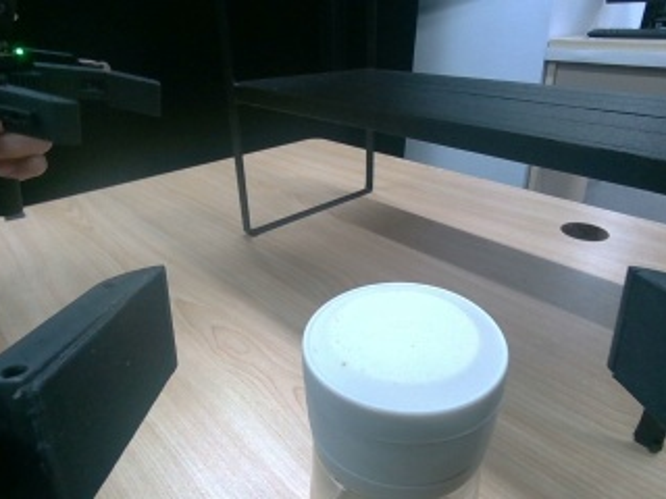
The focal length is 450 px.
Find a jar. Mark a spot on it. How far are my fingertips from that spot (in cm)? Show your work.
Where the fingertips would meet: pixel (386, 275), depth: about 11.2 cm
Jar: pixel (404, 385), depth: about 10.9 cm
Ahead = object depth - fingertip depth = 10.9 - 11.2 = -0.3 cm
Right of the fingertips: about 0.4 cm
Down from the fingertips: about 2.6 cm
Distance = sqrt(ahead^2 + right^2 + down^2) = sqrt((-0.3)^2 + 0.4^2 + 2.6^2) = 2.6 cm
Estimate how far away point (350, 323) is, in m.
0.13
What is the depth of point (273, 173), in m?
0.77
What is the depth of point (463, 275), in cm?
46.6
